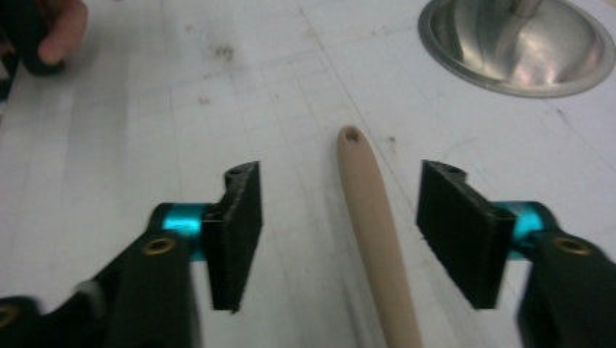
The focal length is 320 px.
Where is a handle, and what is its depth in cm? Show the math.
Location: (368, 206)
Opposite edges: (359, 244), (395, 233)
Size in pixels = sqrt((395 - 359)^2 + (244 - 233)^2) = 38 px
True size: about 2.0 cm
Depth = focal length * true size / size in pixels = 320 * 2.0 / 38 = 16.8 cm
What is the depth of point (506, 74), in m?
0.225
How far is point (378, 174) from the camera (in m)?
0.184
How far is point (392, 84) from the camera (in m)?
0.234
